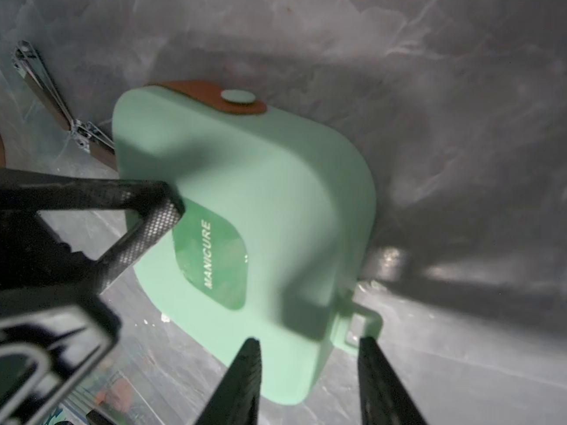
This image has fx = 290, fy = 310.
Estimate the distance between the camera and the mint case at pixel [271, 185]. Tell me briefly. About 8.2 centimeters.
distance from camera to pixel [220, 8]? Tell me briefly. Close to 10.3 centimeters.
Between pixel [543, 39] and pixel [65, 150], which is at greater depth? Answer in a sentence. Pixel [65, 150] lies farther out.
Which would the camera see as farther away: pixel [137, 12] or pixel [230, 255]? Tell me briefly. pixel [137, 12]
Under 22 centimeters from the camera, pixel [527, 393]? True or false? True
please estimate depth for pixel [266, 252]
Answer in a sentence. I'd estimate 9.1 centimeters.
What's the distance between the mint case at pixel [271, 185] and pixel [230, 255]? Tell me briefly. Approximately 3.2 centimeters.
